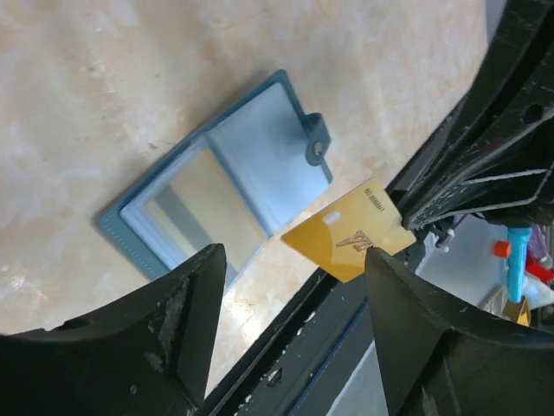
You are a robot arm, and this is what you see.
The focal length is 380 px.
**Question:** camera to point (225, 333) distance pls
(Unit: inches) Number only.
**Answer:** 11.2

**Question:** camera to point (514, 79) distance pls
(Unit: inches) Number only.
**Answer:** 6.8

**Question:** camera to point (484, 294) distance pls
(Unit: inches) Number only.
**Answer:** 30.4

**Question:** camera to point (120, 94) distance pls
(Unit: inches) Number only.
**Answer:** 8.1

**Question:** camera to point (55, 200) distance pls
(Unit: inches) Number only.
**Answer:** 7.5

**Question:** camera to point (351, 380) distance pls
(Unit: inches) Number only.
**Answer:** 16.6

